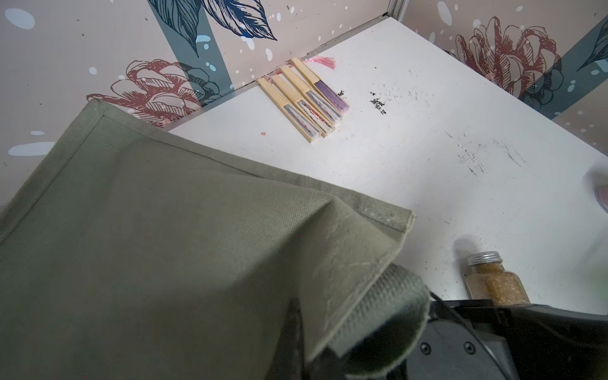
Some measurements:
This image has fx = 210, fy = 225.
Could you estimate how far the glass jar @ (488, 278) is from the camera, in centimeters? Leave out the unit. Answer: 29.6
